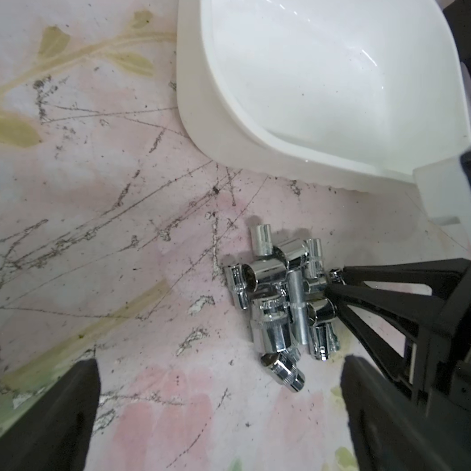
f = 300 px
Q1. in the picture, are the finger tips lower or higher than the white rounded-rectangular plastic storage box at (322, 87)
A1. In the picture, the finger tips appear lower than the white rounded-rectangular plastic storage box at (322, 87).

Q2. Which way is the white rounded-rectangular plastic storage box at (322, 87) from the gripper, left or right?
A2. For the white rounded-rectangular plastic storage box at (322, 87), it's right.

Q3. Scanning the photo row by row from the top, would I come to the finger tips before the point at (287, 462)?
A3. Yes.

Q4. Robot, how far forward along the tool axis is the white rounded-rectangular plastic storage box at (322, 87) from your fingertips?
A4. Roughly 21.0 cm ahead of the tips.

